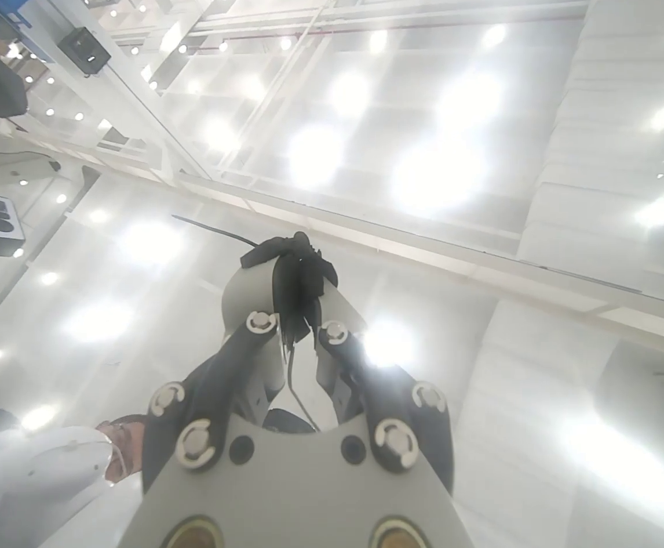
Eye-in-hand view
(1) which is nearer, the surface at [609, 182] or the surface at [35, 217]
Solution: The surface at [609, 182].
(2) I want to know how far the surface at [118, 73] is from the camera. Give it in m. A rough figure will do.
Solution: 3.9 m.
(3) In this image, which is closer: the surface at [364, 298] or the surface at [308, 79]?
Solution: The surface at [364, 298].
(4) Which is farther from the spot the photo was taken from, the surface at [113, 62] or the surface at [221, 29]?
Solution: The surface at [221, 29].
